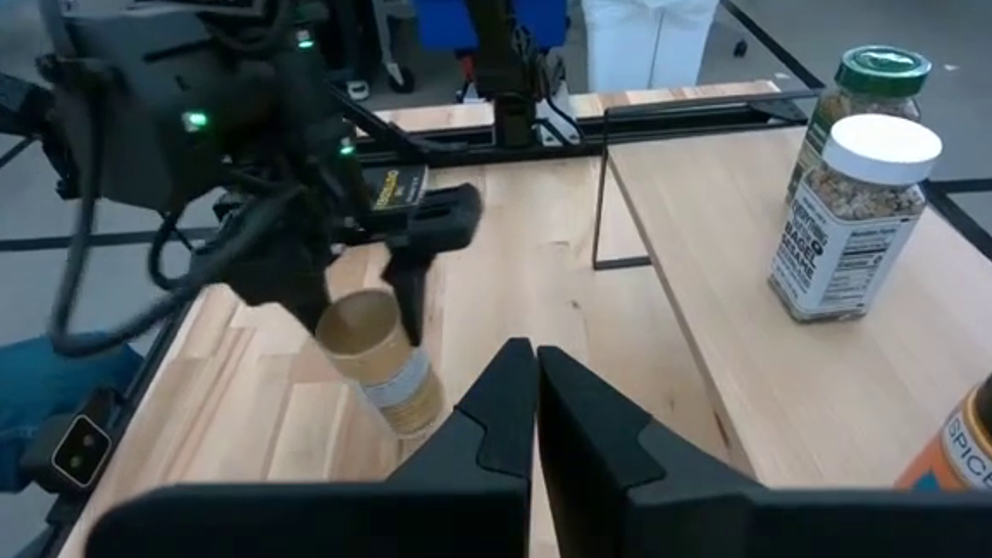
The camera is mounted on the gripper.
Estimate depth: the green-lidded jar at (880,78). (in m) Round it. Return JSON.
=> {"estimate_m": 0.31}
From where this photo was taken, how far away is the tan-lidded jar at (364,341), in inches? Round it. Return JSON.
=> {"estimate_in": 14}
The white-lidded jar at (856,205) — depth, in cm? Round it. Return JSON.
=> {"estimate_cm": 26}
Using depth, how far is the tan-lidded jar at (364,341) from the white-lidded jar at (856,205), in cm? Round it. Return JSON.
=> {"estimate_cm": 28}
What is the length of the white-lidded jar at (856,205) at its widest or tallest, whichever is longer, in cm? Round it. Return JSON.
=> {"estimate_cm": 11}
